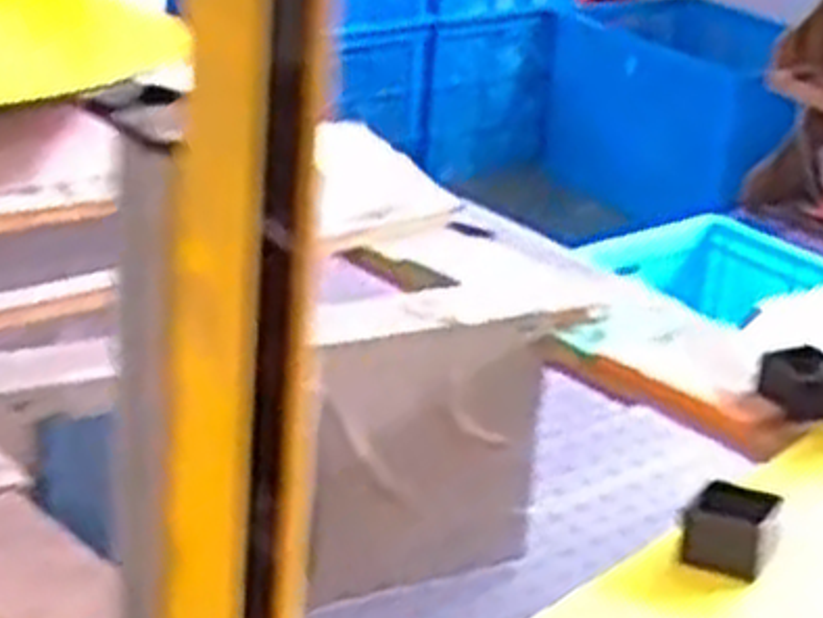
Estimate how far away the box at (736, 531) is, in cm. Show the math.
Edges: (680, 516), (774, 542)
Physical size ≈ 5.3 cm
Apparent size = √((774 - 680)² + (542 - 516)²) = 98 px
Focal length ≈ 1550 px
Depth = focal length · physical size / apparent size = 1550 · 5.3 / 98 = 83.8 cm
